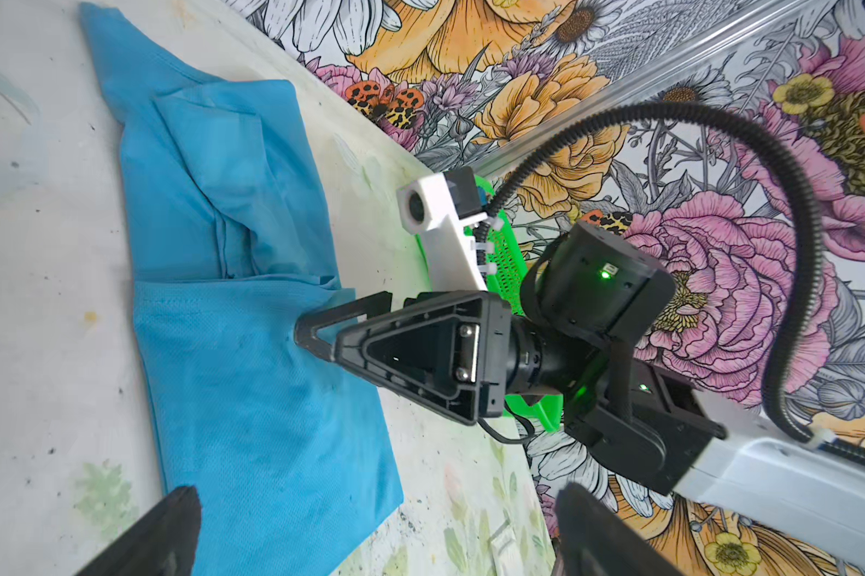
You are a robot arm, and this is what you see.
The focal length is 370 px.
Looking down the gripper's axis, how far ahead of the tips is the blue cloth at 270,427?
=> 4.4in
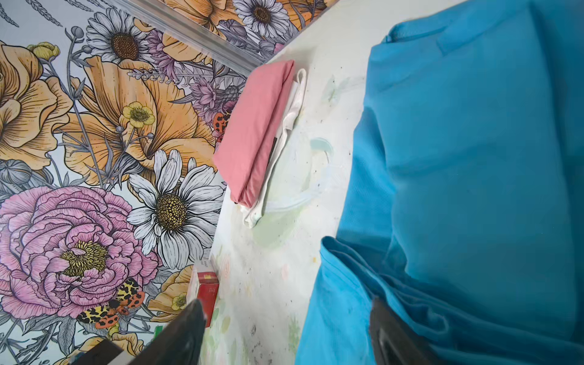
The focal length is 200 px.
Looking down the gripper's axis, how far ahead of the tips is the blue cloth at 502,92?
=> 2.1in
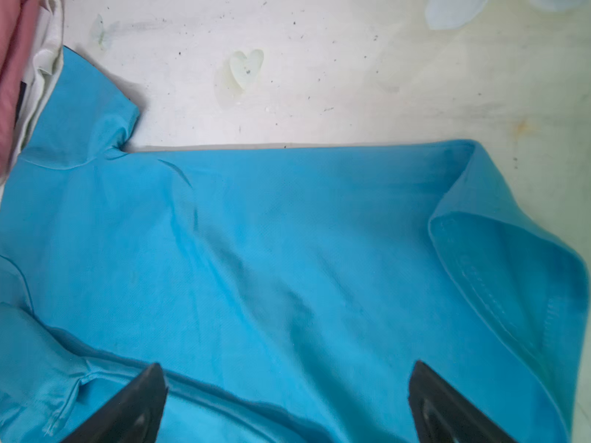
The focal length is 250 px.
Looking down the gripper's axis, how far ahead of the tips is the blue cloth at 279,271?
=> 3.9in
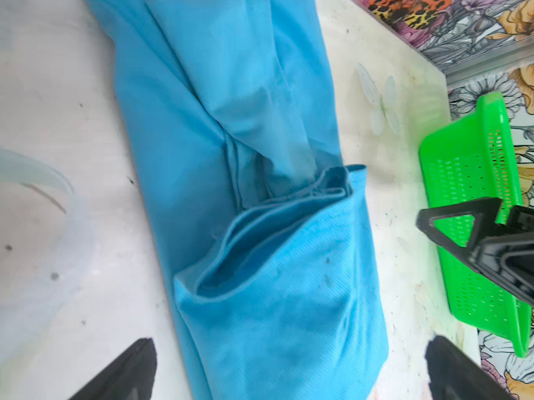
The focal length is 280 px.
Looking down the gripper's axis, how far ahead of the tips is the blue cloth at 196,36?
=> 4.7in
